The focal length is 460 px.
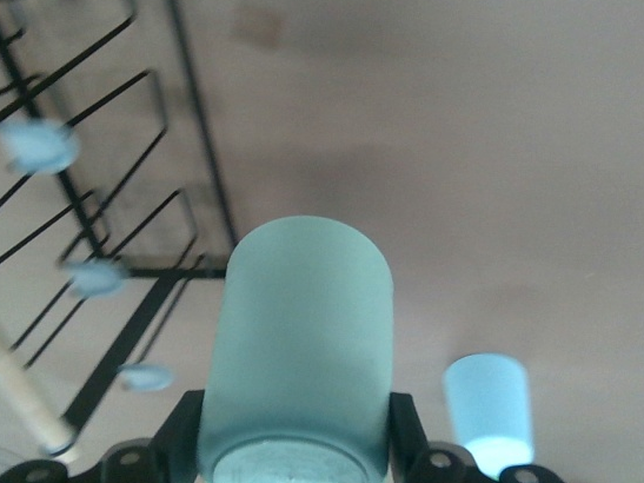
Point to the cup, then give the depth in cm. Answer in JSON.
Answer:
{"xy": [298, 365], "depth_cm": 13.0}

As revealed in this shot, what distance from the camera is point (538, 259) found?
0.350 meters

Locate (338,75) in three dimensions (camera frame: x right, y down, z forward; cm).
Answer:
(1.1, -10.7, 29.5)

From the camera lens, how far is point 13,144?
18.4 centimetres

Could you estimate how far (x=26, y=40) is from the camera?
31.3 cm

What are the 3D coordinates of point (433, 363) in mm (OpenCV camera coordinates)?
(108, 118, 436)

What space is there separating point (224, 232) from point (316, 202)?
0.281 ft

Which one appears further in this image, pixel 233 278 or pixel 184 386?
pixel 184 386

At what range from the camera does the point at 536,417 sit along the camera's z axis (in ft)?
1.502

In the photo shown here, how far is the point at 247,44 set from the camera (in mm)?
293

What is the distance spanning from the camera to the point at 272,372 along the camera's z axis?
0.130 meters

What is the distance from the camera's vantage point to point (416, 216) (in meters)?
0.345

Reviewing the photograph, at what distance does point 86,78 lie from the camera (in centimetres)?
32.2

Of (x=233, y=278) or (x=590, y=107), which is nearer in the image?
(x=233, y=278)

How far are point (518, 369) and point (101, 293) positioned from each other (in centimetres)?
36.0

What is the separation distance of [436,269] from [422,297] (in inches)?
1.31

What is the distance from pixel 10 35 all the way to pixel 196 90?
0.130 metres

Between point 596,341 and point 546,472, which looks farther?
point 596,341
